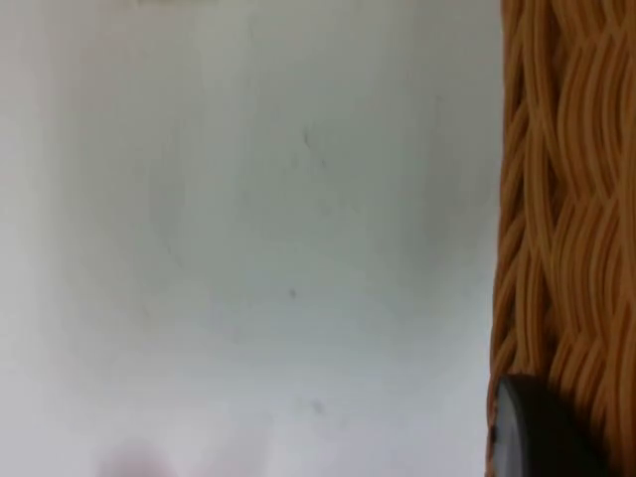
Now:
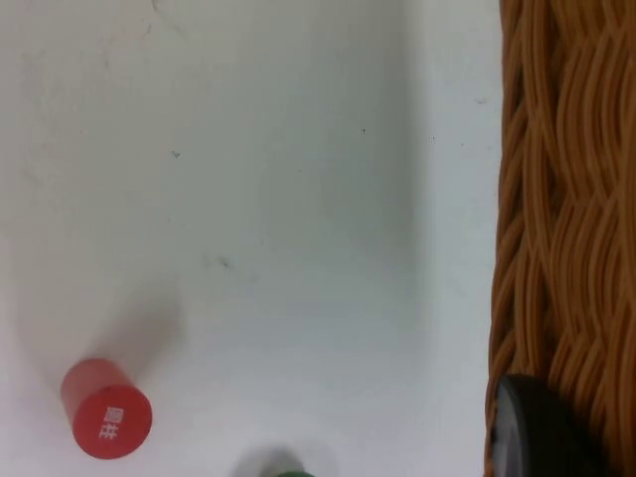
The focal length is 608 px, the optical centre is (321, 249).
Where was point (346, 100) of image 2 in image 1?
[472, 252]
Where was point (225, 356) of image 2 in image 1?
out of view
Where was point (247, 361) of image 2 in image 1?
out of view
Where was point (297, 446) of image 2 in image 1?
out of view
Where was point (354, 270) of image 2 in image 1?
[444, 433]
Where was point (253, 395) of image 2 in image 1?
out of view
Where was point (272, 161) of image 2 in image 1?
[388, 315]
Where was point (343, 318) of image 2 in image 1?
out of view
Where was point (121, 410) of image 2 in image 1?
out of view
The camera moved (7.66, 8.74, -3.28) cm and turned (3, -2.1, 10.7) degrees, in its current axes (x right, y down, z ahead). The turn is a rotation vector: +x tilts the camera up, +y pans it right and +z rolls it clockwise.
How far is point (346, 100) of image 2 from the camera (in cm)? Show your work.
In image 1: (472, 252)
Lens distortion: small
Corrected for the turn = (472, 252) rotated by (-3, 2.1, -10.7) degrees = (497, 253)
Disparity in y = 253 − 100 = 153 px
Pixels from centre = 253 − 249 = 4 px
Depth = (focal length × move down − pixels from centre × move ahead) / disparity = (608 × 8.74 − 4 × (-3.28)) / 153 = (5313.92 − (-13.12)) / 153 = 5327.04 / 153 = 34.8 cm
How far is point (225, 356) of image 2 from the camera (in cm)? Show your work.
In image 1: out of view, so can't triangulate
Depth ≈ 31.4 cm
